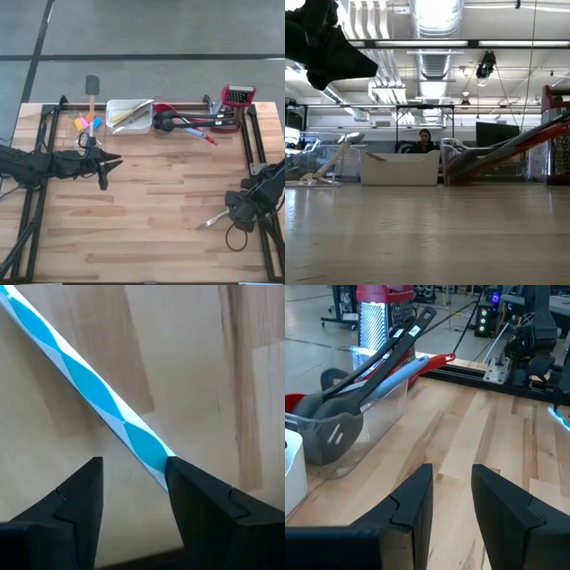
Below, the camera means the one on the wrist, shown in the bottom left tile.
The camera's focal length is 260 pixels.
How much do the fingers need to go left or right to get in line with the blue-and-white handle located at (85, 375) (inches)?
left by 0.8
